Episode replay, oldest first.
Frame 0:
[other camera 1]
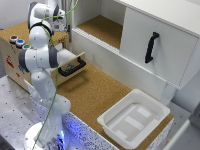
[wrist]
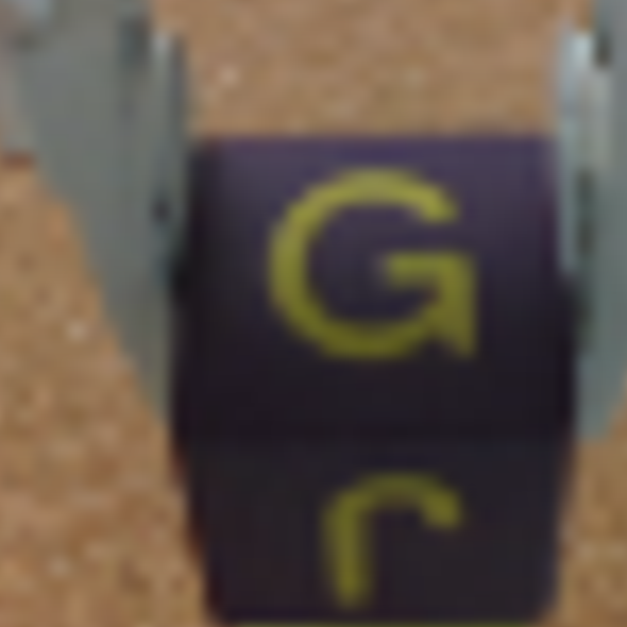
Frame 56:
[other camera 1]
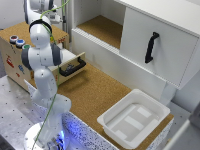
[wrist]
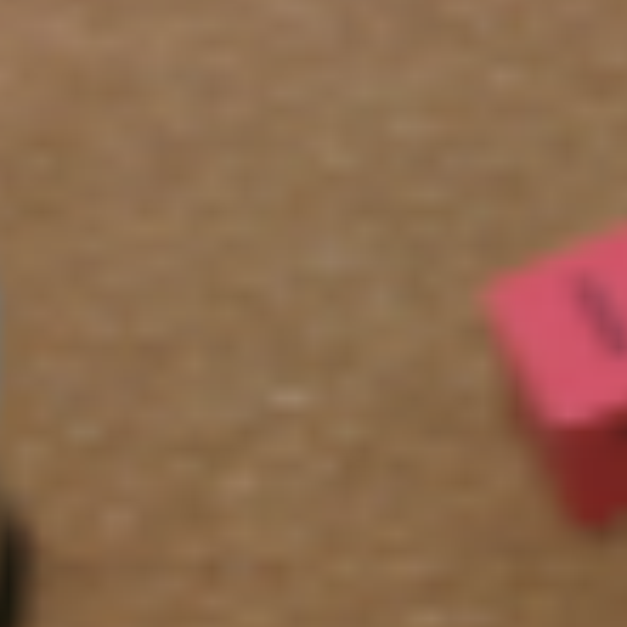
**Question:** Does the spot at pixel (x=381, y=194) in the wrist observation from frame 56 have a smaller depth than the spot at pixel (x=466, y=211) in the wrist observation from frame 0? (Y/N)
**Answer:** N

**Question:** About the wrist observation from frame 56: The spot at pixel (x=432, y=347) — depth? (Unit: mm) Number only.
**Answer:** 354

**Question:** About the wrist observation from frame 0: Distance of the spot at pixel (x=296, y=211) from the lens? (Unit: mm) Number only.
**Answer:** 193

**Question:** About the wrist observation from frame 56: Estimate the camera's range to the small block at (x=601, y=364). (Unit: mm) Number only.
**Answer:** 300

